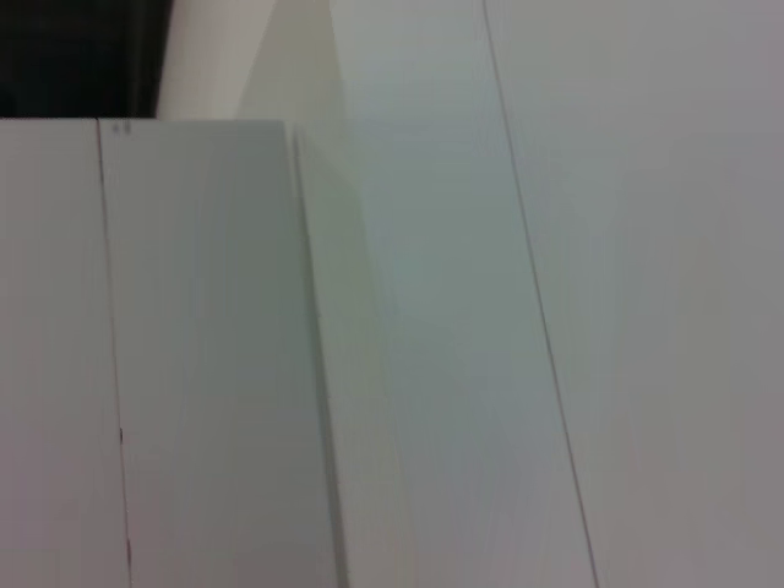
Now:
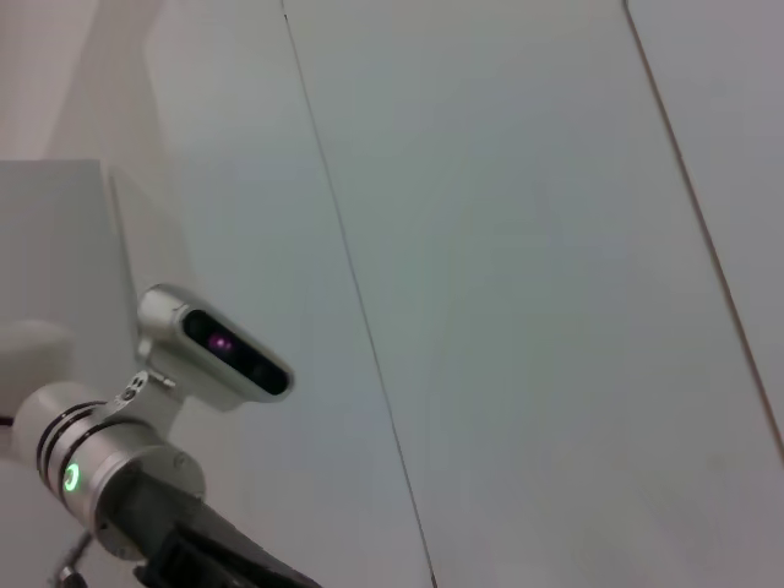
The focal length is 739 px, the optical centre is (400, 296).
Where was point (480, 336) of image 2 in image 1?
[682, 359]
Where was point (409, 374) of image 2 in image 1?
[589, 387]
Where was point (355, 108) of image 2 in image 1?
[551, 81]
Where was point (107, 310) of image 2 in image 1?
[281, 272]
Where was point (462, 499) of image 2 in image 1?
[641, 537]
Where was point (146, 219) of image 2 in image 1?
[323, 185]
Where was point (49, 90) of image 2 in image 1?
[241, 48]
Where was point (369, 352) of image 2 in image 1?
[543, 354]
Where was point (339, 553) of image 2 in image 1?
[495, 558]
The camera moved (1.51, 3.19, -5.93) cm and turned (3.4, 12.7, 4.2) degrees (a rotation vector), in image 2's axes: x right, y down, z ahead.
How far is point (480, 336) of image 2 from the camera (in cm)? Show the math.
Match in image 1: (682, 359)
Lens distortion: small
Without the rotation = (682, 359) rotated by (-3.4, -12.7, -4.2) degrees = (513, 385)
Disparity in y = 385 - 336 = 49 px
Pixels from centre = 385 - 296 = 89 px
Depth = (focal length · move down - pixels from centre · move ahead) / disparity = (739 · 3.19 - 89 · (-5.93)) / 49 = (2357.41 - (-527.77)) / 49 = 2885.18 / 49 = 58.9 cm
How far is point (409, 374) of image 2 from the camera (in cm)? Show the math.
Match in image 1: (589, 387)
Lens distortion: small
Without the rotation = (589, 387) rotated by (-3.4, -12.7, -4.2) degrees = (430, 420)
Disparity in y = 420 - 374 = 46 px
Pixels from centre = 420 - 296 = 124 px
Depth = (focal length · move down - pixels from centre · move ahead) / disparity = (739 · 3.19 - 124 · (-5.93)) / 46 = (2357.41 - (-735.32)) / 46 = 3092.73 / 46 = 67.2 cm
